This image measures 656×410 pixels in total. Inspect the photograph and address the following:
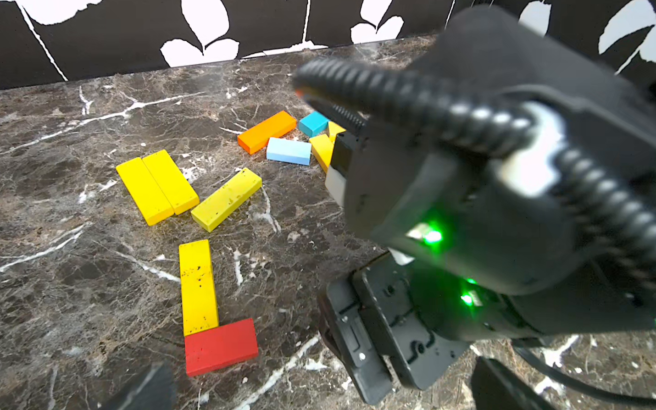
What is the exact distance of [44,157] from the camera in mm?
376

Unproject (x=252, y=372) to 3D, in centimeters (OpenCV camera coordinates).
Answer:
(-6.7, 13.8, 27.4)

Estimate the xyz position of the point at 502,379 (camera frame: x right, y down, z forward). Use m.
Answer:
(0.046, 0.043, 0.084)

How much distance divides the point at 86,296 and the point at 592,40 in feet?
2.966

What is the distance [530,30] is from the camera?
3.15 inches

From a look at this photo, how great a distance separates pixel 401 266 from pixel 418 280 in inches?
0.51

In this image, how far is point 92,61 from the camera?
1.622 ft

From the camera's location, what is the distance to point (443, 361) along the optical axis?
6.81 inches

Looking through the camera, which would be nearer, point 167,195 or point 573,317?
point 573,317

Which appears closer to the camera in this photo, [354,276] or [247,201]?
[354,276]

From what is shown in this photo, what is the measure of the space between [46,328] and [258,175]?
25.4 cm

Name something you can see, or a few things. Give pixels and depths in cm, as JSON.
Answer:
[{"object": "red bar", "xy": [221, 346], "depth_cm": 26.8}, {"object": "yellow bar", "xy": [198, 286], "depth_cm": 29.7}]

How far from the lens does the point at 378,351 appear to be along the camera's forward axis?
0.589 feet

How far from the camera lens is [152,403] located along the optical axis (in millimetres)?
84

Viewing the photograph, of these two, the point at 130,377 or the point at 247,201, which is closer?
the point at 130,377

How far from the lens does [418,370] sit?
165mm

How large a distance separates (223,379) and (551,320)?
24.9 centimetres

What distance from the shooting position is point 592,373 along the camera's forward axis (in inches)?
12.62
